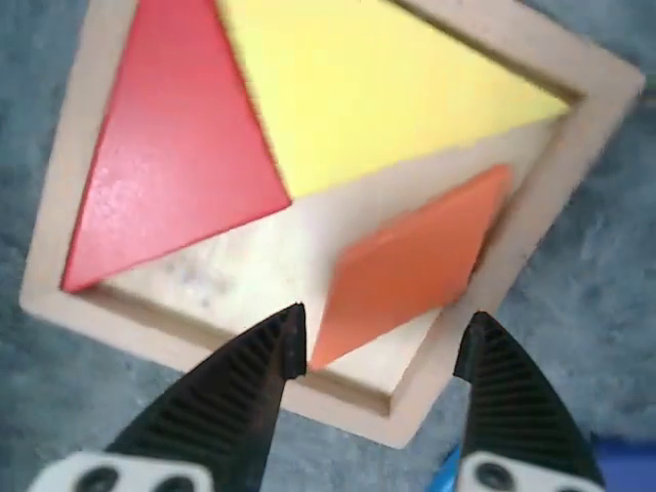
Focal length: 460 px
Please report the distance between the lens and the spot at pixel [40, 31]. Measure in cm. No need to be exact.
It's about 12 cm away.
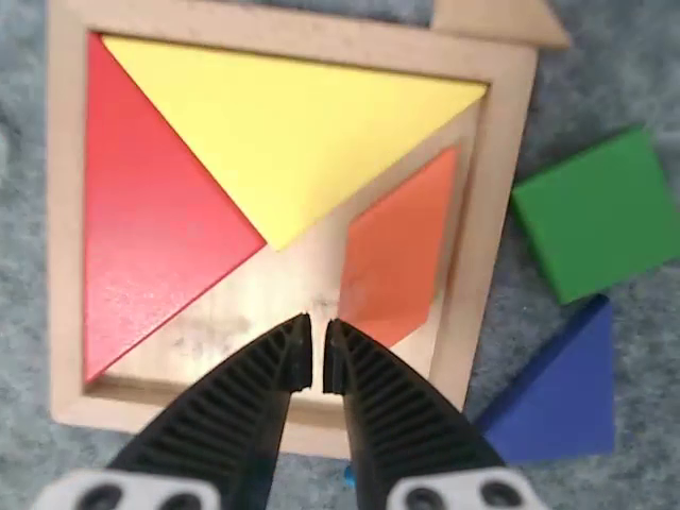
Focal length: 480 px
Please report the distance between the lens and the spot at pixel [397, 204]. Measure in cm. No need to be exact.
It's about 13 cm away.
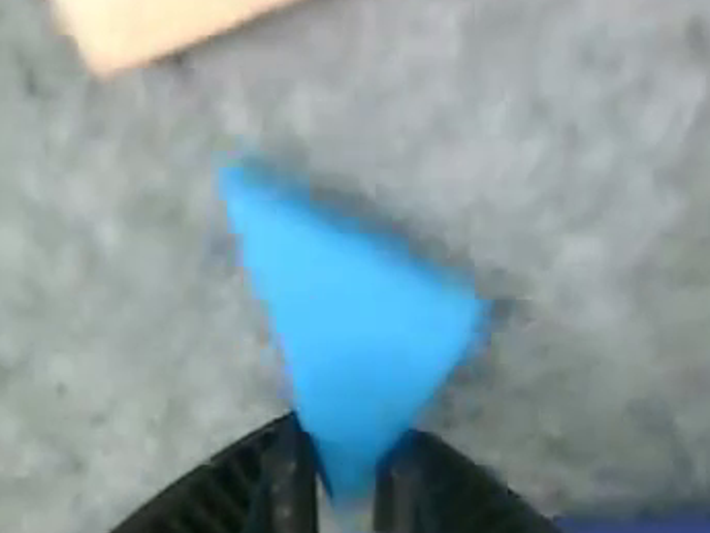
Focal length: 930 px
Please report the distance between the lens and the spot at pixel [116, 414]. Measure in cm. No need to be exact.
It's about 12 cm away.
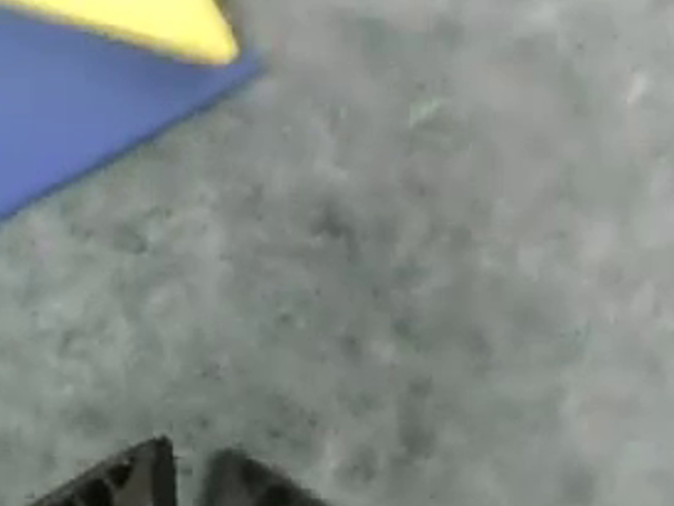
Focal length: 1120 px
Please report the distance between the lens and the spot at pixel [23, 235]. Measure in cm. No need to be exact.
It's about 15 cm away.
